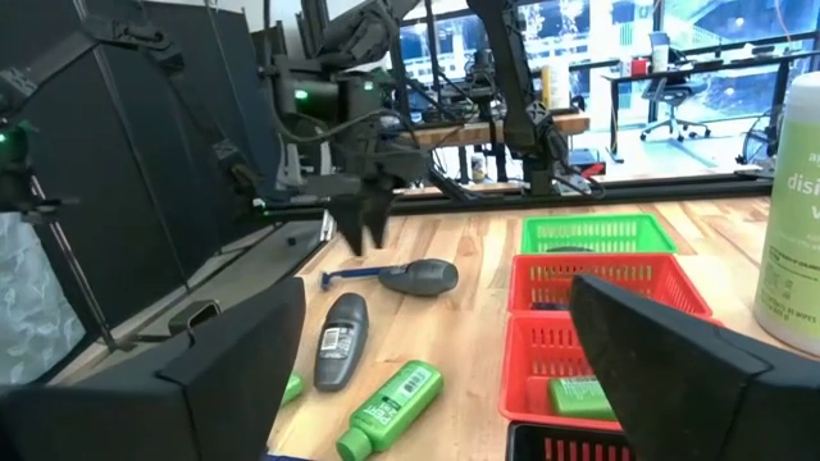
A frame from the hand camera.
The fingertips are 20.7 cm off the table.
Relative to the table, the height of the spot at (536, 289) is 2.1 cm.
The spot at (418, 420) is 0.0 cm above the table.
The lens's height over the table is 26.5 cm.
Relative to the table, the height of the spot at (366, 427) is 2.8 cm.
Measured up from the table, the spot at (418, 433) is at 0.0 cm.
